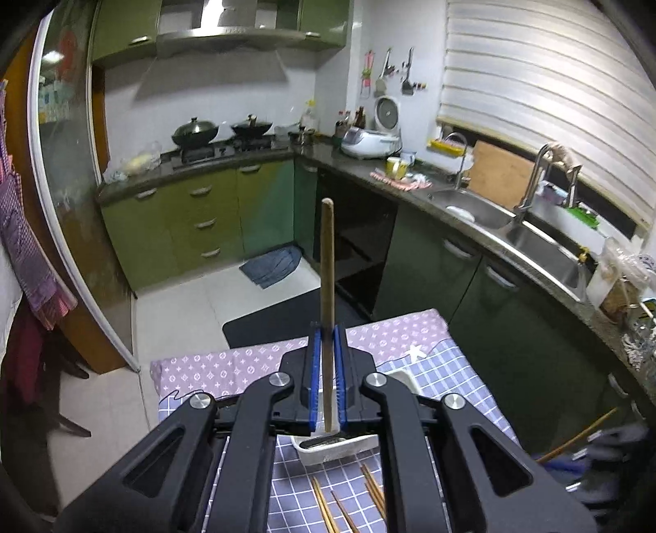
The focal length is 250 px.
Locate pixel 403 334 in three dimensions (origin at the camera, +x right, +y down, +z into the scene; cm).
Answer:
(16.4, 13.8, 49.9)

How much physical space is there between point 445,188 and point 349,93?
43.30 inches

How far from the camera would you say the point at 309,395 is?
75mm

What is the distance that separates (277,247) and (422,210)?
1.315 metres

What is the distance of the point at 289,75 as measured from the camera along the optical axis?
5.299ft

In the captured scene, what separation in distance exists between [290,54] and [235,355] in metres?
2.199

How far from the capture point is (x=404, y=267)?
41.70 inches

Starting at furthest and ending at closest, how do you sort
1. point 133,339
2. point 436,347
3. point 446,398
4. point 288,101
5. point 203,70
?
1. point 288,101
2. point 203,70
3. point 133,339
4. point 436,347
5. point 446,398

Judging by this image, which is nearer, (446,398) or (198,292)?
(446,398)

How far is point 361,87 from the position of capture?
151.3cm

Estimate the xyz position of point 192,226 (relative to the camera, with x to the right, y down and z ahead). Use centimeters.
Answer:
(-83.2, -26.7, 140.6)

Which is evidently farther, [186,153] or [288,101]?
[288,101]

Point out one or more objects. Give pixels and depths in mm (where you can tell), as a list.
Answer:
- wooden chopstick (327, 287)
- white utensil basket (328, 449): 195 mm
- sink counter (512, 229): 804 mm

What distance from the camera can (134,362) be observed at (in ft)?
3.259

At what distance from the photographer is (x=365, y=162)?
130.5 cm

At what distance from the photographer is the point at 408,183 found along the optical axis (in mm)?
1031

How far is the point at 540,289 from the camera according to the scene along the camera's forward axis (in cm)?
54.0

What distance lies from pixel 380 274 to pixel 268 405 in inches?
46.59
